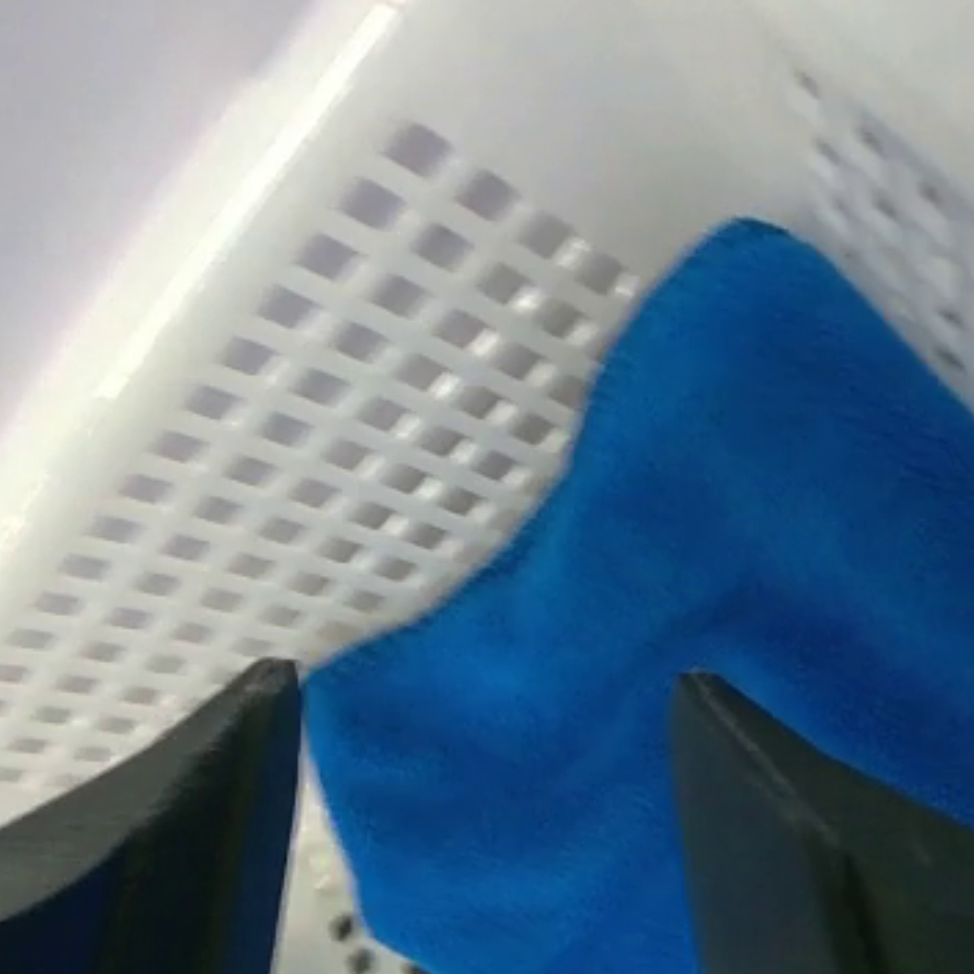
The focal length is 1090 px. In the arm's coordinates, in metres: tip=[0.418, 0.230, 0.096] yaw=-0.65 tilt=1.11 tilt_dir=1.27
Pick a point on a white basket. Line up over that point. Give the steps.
White basket: pixel (315, 313)
Going straight down, the gripper lands at: (637, 701)
Error right in the image ~ -0.027 m
Error up in the image ~ 0.060 m
Image right, in the arm's axes = (cos(yaw), sin(yaw)) = (cos(-0.65), sin(-0.65)) = (0.796, -0.605)
Image up, in the arm's axes = (-sin(yaw), cos(yaw)) = (0.605, 0.796)
Move = error right * image right + error up * image up = -0.027 * (0.796, -0.605) + 0.060 * (0.605, 0.796) = (0.015, 0.064) m
Target = tip + move = (0.418, 0.230) + (0.015, 0.064) = (0.433, 0.294) m
Length of the move = sqrt(0.015**2 + 0.064**2) = 0.066 m
Already lined up (within 0.02 m)? 0.066 >= 0.02, so no
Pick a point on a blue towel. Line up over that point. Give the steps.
Blue towel: pixel (870, 591)
Going straight down, the gripper lands at: (637, 701)
Error right in the image ~ 0.044 m
Error up in the image ~ 0.016 m
Image right, in the arm's axes = (cos(yaw), sin(yaw)) = (cos(-0.65), sin(-0.65)) = (0.796, -0.605)
Image up, in the arm's axes = (-sin(yaw), cos(yaw)) = (0.605, 0.796)
Move = error right * image right + error up * image up = 0.044 * (0.796, -0.605) + 0.016 * (0.605, 0.796) = (0.045, -0.014) m
Target = tip + move = (0.418, 0.230) + (0.045, -0.014) = (0.463, 0.216) m
Length of the move = sqrt(0.045**2 + (-0.014)**2) = 0.047 m
Already lined up (within 0.02 m)? 0.047 >= 0.02, so no
